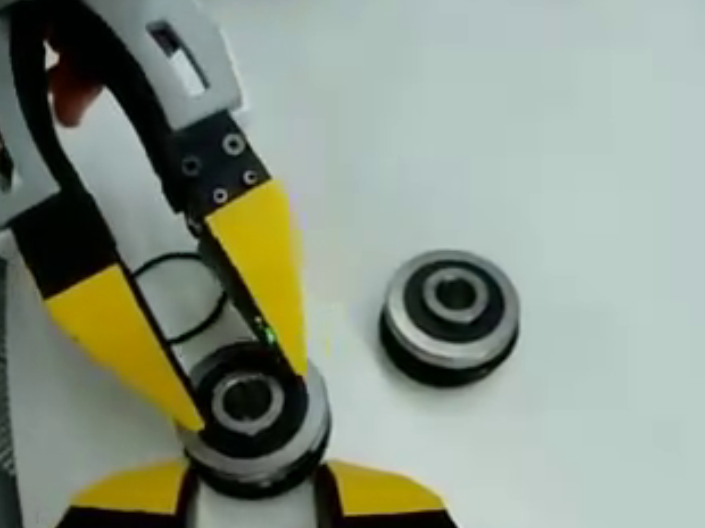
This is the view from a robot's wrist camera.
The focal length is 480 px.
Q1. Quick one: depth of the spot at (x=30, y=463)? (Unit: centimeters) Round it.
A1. Around 12 centimeters

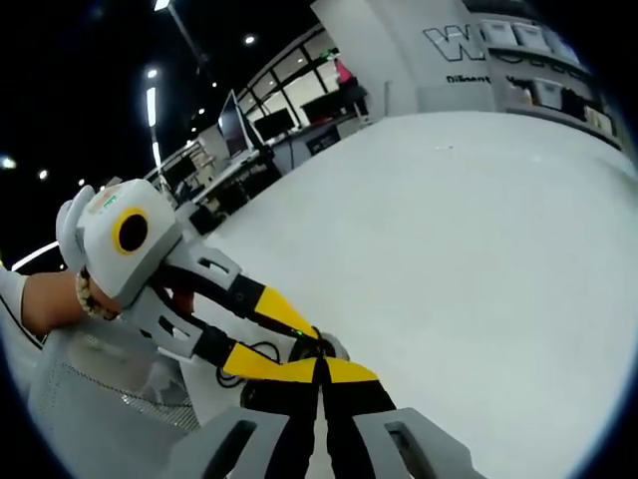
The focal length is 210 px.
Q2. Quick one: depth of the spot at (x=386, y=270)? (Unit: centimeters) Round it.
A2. Around 19 centimeters

